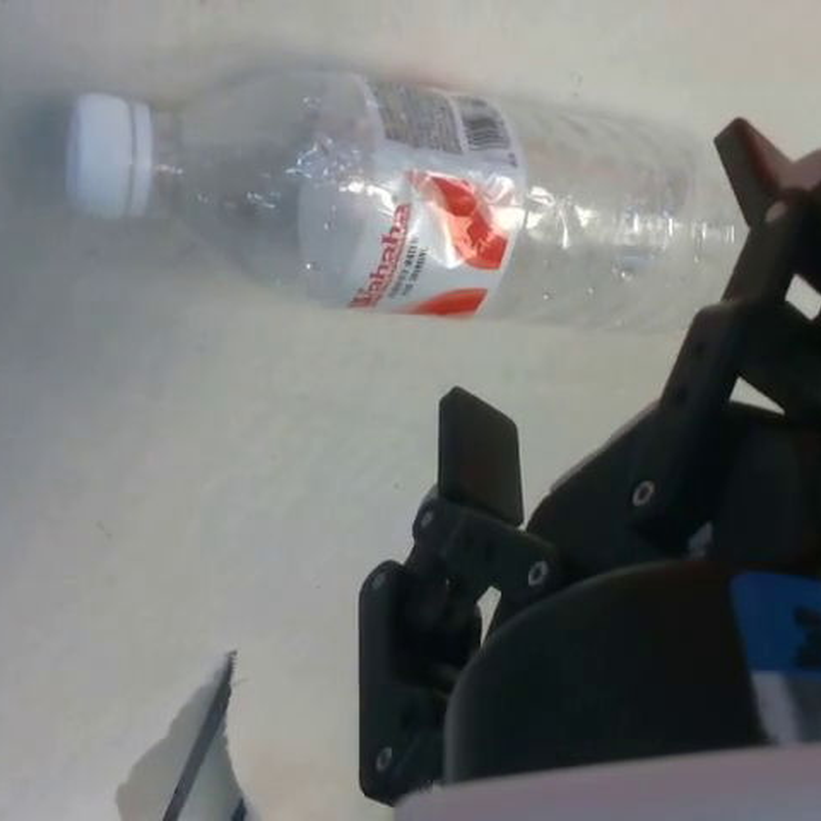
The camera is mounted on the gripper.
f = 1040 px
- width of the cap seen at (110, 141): 2.2 cm
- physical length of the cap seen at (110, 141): 3.2 cm
